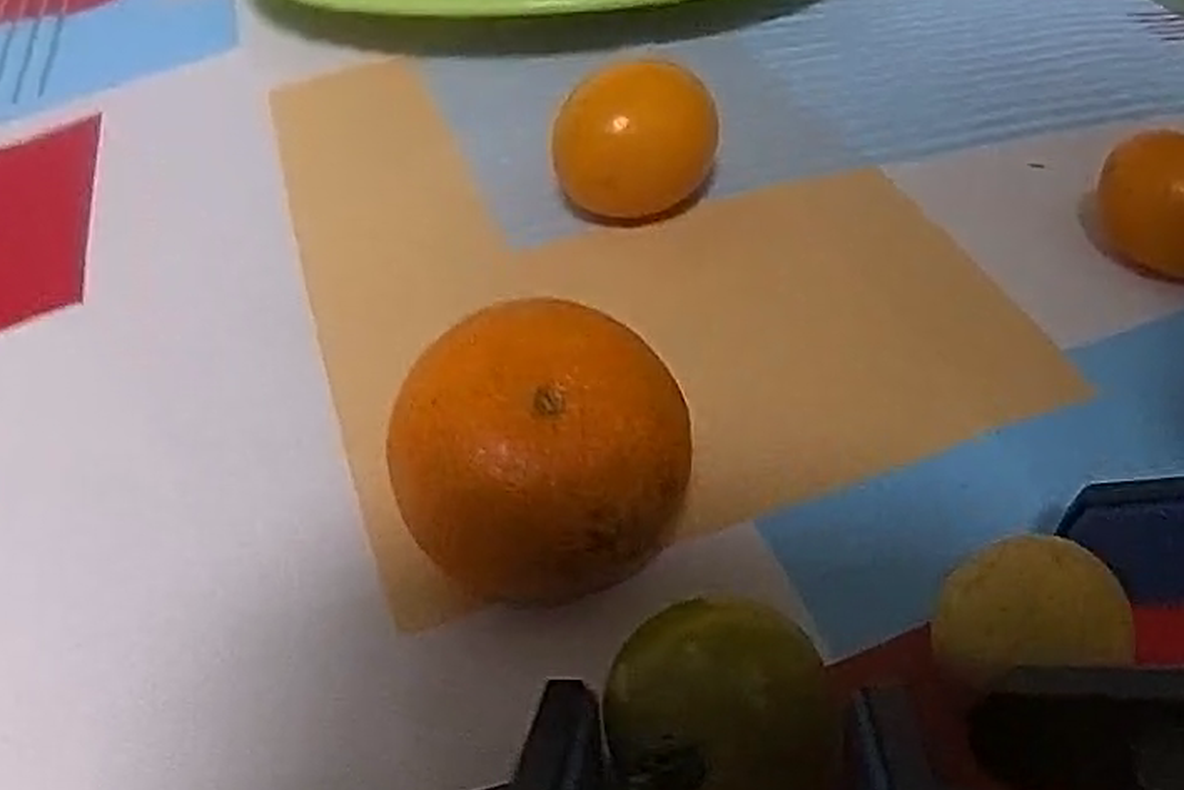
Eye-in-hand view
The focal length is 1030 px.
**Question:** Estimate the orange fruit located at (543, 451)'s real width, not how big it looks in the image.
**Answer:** The real width of the orange fruit located at (543, 451) is roughly 4.0 cm.

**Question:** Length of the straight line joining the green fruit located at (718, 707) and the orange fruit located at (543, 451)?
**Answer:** The distance separating the green fruit located at (718, 707) and the orange fruit located at (543, 451) is roughly 3.8 cm.

